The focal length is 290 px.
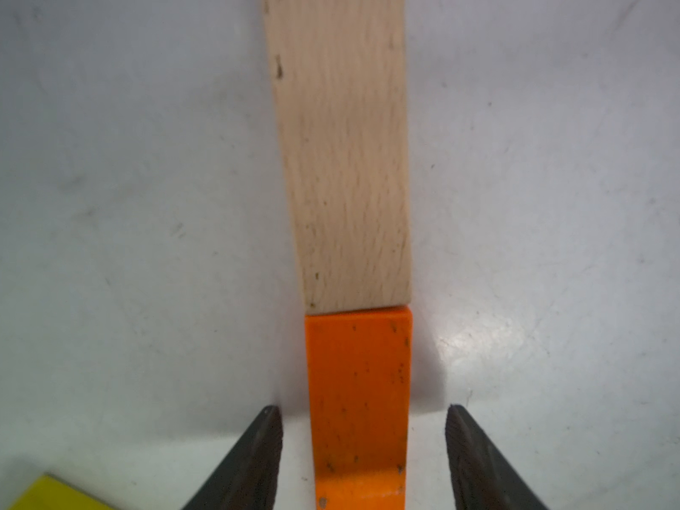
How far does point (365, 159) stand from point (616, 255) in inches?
3.29

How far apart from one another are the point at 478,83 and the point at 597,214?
5.1 centimetres

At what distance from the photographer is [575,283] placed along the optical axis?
0.085 metres

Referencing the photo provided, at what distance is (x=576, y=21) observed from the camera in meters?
0.067

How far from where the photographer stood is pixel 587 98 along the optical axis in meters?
0.072

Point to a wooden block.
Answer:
(346, 155)

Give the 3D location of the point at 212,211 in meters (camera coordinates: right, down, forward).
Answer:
(-0.034, -0.011, 0.078)

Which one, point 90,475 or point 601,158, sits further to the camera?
point 90,475

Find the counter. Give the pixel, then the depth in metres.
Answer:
(110, 221), 0.079 metres

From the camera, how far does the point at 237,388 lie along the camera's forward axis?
0.093m

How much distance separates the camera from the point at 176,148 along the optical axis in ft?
0.244

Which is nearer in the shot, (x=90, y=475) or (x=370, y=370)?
(x=370, y=370)

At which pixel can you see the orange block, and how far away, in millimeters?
(358, 397), 79 millimeters

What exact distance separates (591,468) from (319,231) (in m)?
0.136

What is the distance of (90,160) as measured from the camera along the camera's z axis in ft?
0.246

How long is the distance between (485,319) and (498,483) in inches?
1.60

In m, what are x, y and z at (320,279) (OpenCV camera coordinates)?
(-0.005, 0.006, 0.071)

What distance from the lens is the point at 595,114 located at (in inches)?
2.87

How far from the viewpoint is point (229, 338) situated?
0.289ft

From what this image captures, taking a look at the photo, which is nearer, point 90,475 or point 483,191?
point 483,191
